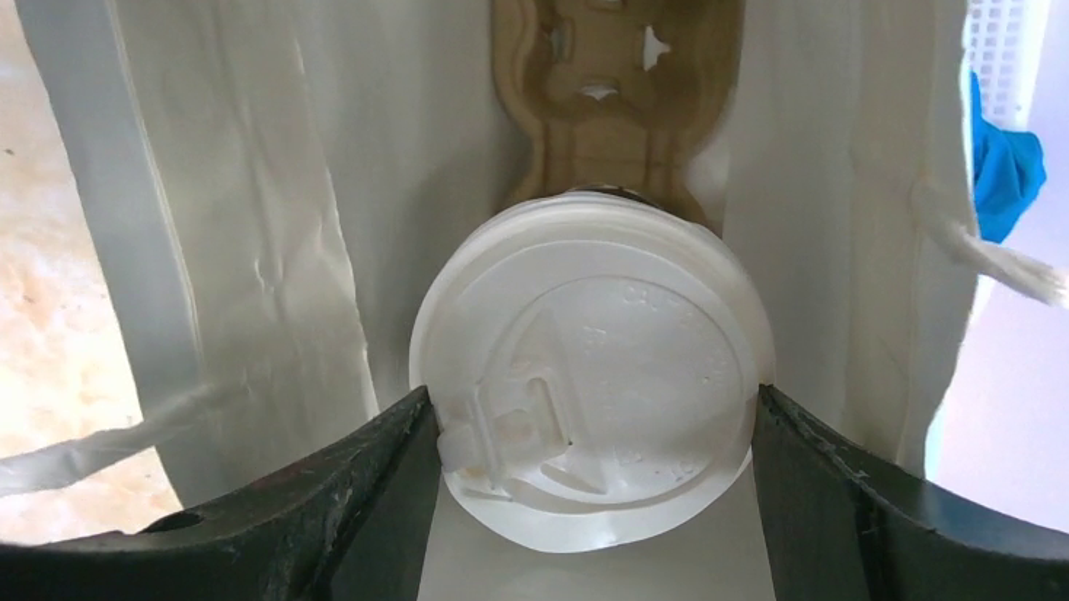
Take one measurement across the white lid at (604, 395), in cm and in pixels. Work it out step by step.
Physical size ≈ 8.2 cm
Opposite edges: (537, 201), (653, 534)
Size in the image = √((653 - 537)² + (534 - 201)²) = 353 px
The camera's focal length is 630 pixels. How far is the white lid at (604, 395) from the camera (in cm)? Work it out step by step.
Depth = focal length · physical size / size in the image = 630 · 8.2 / 353 = 14.6 cm
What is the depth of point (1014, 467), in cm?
65.2
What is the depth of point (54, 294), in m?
0.231
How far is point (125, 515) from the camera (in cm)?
26.7
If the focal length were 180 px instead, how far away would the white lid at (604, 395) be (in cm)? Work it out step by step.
Depth = focal length · physical size / size in the image = 180 · 8.2 / 353 = 4.2 cm
